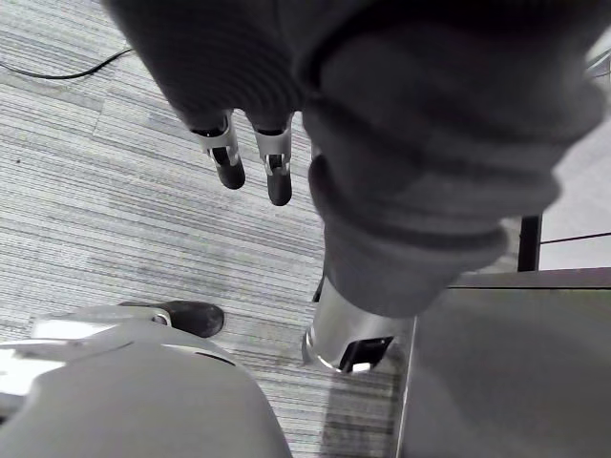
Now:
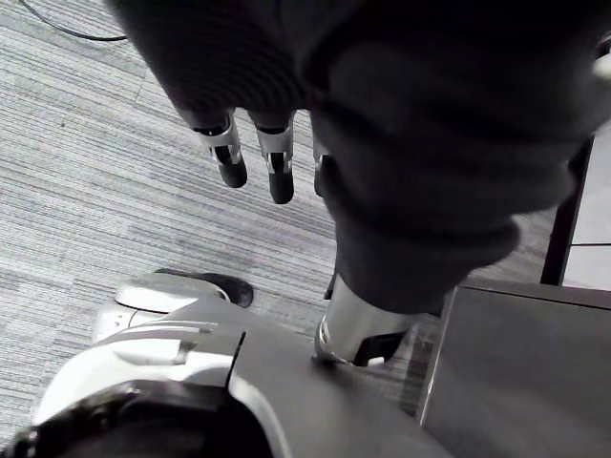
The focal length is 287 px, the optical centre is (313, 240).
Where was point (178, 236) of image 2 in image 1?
[140, 264]
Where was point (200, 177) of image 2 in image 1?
[162, 203]
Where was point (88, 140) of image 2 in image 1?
[44, 175]
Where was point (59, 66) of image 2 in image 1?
[15, 105]
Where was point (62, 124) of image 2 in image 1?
[17, 160]
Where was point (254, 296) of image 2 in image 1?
[225, 320]
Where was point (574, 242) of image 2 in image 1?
[544, 240]
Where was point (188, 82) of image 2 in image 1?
on the gripper
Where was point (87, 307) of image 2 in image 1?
hidden
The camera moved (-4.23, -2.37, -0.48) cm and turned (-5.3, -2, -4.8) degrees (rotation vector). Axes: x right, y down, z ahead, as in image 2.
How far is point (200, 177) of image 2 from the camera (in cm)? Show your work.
Same point in image 1: (162, 203)
Lens distortion: small
With the camera's turn undone = (162, 203) rotated by (5.3, 2, 4.8) degrees = (177, 164)
Disparity in x = 177 − 200 = -23 px
Pixels from centre = 177 − 313 = -136 px
Depth = (focal length × move right − pixels from centre × move ahead) / disparity = (287 × (-4.23) − (-136) × (-0.48)) / (-23) = (-1214.01 − 65.28) / (-23) = -1279.29 / (-23) = 55.6 cm
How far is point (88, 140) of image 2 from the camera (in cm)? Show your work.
Same point in image 1: (44, 175)
Lens distortion: small
With the camera's turn undone = (44, 175) rotated by (5.3, 2, 4.8) degrees = (62, 127)
Disparity in x = 62 − 88 = -26 px
Pixels from centre = 62 − 313 = -251 px
Depth = (focal length × move right − pixels from centre × move ahead) / disparity = (287 × (-4.23) − (-251) × (-0.48)) / (-26) = (-1214.01 − 120.48) / (-26) = -1334.49 / (-26) = 51.3 cm
